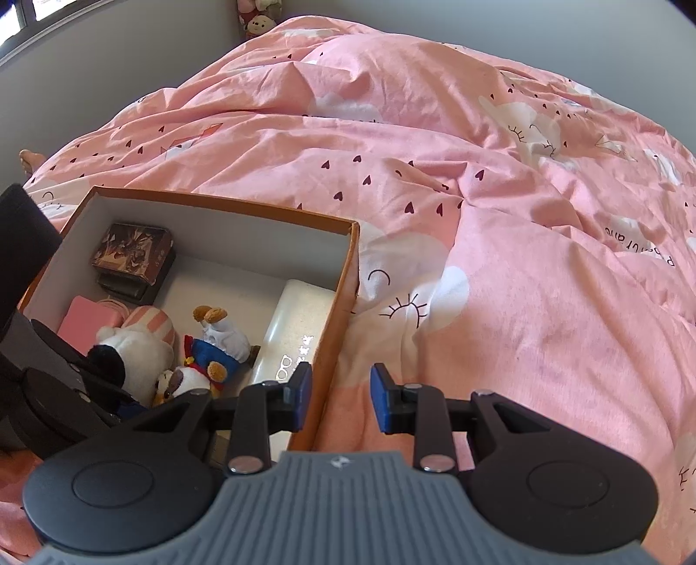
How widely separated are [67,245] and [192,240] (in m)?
0.144

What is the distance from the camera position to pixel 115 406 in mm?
174

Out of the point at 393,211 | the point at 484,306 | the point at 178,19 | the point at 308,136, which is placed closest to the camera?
the point at 484,306

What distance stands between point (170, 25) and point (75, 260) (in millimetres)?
1377

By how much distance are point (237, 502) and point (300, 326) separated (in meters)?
0.214

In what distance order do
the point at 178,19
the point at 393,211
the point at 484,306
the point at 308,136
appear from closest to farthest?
1. the point at 484,306
2. the point at 393,211
3. the point at 308,136
4. the point at 178,19

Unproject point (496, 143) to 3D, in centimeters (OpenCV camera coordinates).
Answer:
(18.7, -15.3, 31.9)

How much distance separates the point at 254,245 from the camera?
0.275m

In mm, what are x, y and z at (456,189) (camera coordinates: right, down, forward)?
(125, -89, 309)

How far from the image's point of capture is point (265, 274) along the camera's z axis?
1.008 ft

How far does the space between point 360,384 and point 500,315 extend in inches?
4.73

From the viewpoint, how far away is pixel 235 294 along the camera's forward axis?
1.023ft

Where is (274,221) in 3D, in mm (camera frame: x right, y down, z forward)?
(-47, -41, 244)

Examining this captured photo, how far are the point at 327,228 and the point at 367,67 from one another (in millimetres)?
316

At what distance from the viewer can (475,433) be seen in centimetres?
7.1

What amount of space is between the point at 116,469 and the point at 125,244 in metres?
0.314

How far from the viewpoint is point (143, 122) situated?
1.525ft

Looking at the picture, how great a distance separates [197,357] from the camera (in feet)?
0.794

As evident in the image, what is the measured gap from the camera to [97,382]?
171mm

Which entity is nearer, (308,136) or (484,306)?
(484,306)

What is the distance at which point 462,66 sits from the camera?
1.198 feet

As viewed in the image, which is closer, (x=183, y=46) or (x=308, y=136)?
(x=308, y=136)
